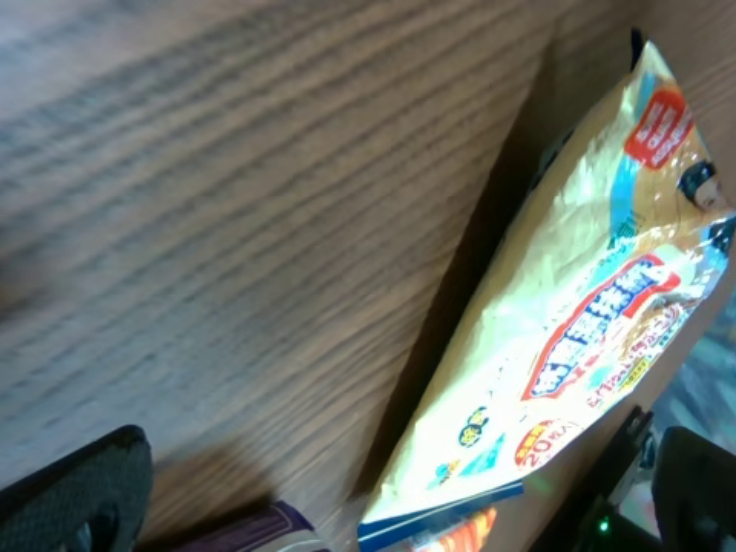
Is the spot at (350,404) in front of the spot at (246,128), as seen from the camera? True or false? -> False
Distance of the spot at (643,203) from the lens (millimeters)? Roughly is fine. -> 189 millimetres
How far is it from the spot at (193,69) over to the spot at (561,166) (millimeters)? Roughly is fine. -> 130 millimetres
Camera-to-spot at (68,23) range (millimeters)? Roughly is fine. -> 96 millimetres
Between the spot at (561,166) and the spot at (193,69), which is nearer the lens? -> The spot at (193,69)
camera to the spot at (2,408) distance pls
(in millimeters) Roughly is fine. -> 111 millimetres
